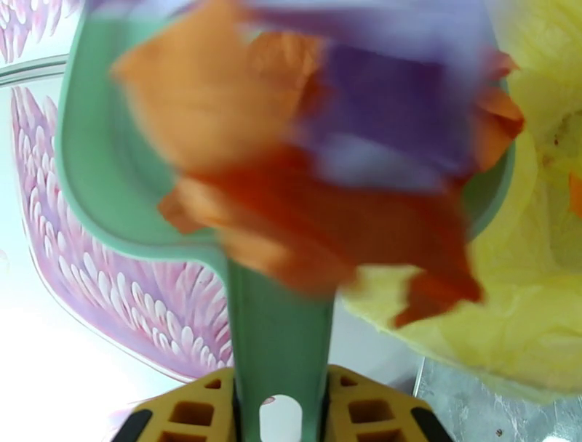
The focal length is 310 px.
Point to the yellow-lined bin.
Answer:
[539, 312]

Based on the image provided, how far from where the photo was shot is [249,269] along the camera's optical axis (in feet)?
0.231

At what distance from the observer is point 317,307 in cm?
7.0

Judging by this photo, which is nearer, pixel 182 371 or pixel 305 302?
pixel 305 302

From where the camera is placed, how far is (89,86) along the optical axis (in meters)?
0.078

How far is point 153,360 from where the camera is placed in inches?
16.59

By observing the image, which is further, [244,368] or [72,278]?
[72,278]

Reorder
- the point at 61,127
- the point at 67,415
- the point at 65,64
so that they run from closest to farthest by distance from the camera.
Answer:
the point at 61,127, the point at 65,64, the point at 67,415

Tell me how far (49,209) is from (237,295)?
1.589ft

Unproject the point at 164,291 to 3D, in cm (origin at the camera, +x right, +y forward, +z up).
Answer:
(-17.8, 42.6, -9.5)

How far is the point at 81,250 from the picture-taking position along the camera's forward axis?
1.306ft

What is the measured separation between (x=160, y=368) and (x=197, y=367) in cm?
6.3

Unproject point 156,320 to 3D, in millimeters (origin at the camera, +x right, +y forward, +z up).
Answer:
(-196, 424, -142)

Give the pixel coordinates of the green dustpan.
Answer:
[109, 182]

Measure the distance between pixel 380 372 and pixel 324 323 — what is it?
508 millimetres

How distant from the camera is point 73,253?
394mm

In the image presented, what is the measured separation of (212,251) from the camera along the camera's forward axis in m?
0.071

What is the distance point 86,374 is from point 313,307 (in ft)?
1.755

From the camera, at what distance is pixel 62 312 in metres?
0.390
